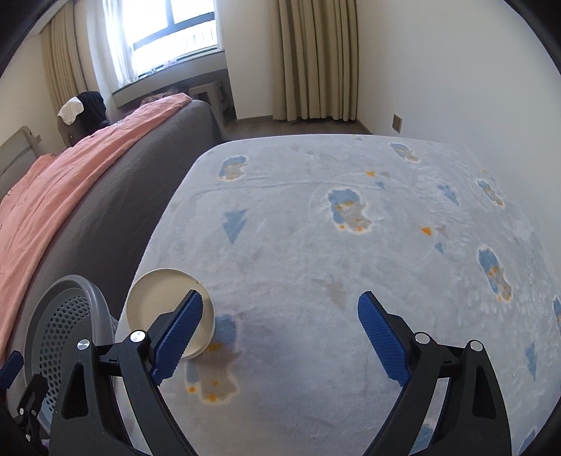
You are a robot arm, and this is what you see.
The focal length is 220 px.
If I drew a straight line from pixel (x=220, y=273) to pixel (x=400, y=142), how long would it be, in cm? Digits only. 45.9
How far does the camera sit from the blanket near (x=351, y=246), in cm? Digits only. 22.6
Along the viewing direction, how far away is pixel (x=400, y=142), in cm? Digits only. 40.3
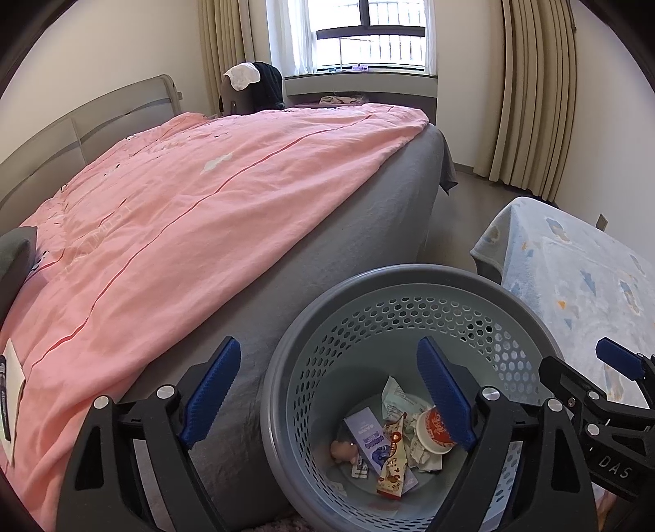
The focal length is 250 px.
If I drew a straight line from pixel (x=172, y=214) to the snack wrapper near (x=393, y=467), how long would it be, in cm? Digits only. 41.7
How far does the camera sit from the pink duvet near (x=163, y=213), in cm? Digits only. 26.0
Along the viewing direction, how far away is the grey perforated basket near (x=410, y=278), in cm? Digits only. 25.0
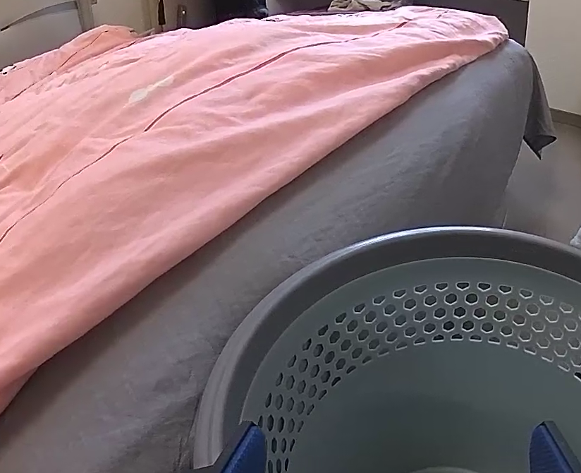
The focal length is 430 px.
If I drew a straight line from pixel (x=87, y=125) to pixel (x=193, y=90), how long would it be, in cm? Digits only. 10.8
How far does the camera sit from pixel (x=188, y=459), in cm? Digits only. 17.7
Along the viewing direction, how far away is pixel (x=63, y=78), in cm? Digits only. 110.3
